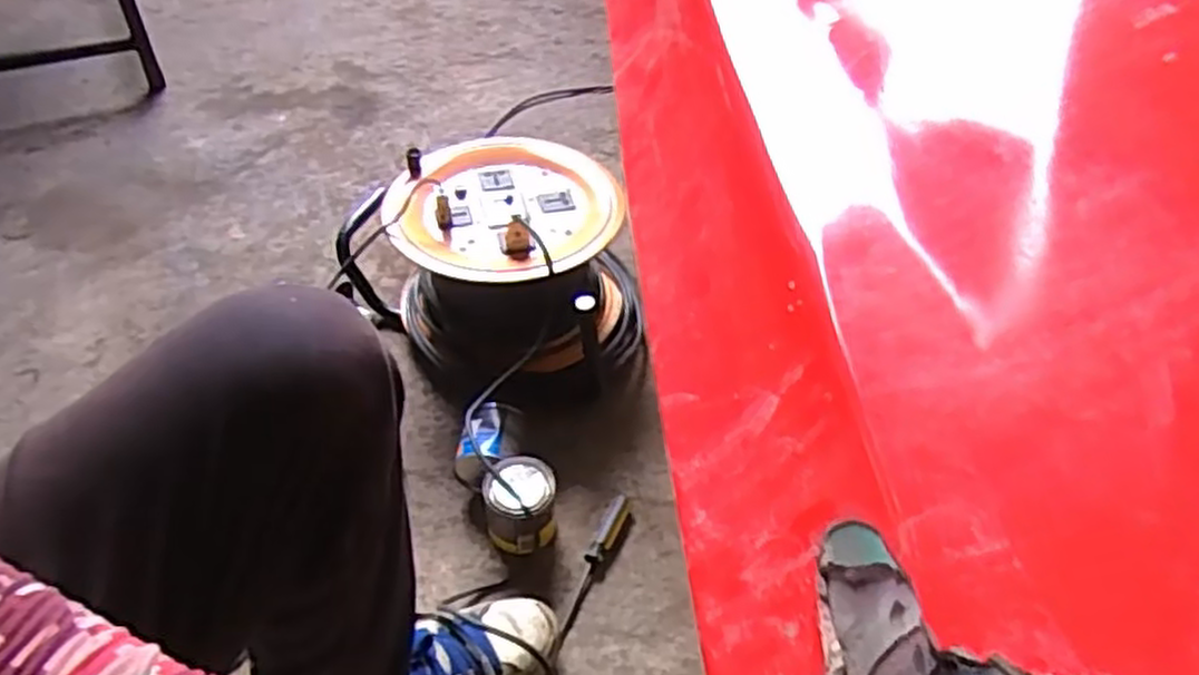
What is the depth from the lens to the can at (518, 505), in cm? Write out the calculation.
Edges: (518, 455), (518, 555)
Real span parallel to the image plane ≈ 10.4 cm
Span in pixels = 555 − 455 = 100 px
Focal length ≈ 870 px
Depth = focal length × real span / span in pixels = 870 × 10.4 / 100 = 90.5 cm
